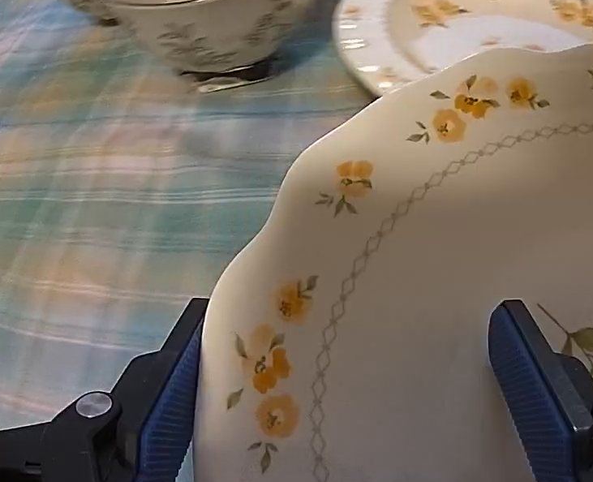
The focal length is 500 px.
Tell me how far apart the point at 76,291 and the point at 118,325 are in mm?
28

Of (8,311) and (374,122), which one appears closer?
(374,122)

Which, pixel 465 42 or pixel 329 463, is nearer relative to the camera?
pixel 329 463

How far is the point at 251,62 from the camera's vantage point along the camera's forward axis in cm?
24.8

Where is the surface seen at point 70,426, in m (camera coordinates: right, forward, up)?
(-0.039, 0.076, -0.033)

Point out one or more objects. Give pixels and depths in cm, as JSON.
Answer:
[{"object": "blue-green checked cloth", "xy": [27, 193], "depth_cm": 24.0}, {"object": "ribbed yellow-flowered plate", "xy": [432, 31], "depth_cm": 26.7}]

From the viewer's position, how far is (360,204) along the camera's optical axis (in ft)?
0.431

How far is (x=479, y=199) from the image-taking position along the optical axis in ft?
0.451

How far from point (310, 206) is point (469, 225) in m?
0.047

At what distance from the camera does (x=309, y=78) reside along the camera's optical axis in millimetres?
267

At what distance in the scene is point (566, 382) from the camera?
8.1 cm

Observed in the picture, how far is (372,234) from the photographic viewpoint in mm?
131

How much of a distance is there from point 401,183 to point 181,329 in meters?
0.070

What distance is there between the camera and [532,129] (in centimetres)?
13.9

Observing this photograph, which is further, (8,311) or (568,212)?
(8,311)

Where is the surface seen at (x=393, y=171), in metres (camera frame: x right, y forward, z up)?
(0.027, 0.135, 0.019)

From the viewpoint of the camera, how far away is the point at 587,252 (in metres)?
0.129

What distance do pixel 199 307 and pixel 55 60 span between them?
0.297m
